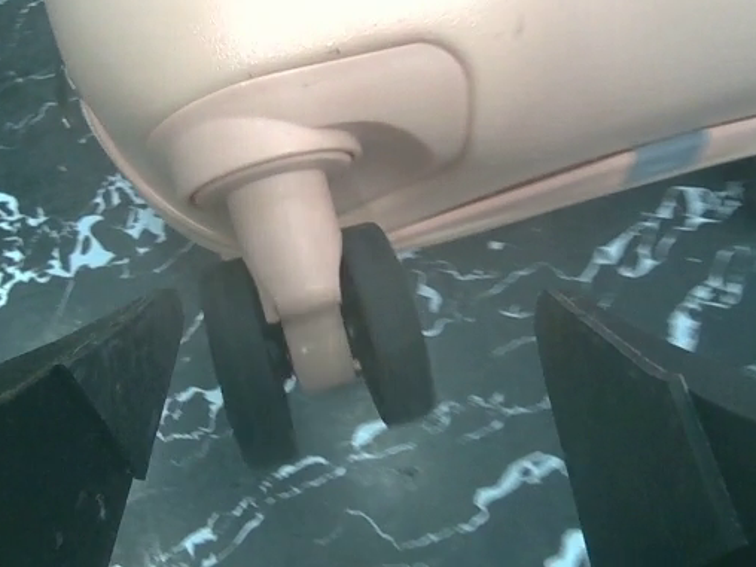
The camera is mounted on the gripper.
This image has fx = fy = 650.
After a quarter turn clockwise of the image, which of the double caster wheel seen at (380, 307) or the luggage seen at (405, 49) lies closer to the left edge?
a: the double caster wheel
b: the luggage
a
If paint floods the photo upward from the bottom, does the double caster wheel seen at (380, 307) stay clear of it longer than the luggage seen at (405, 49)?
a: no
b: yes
a
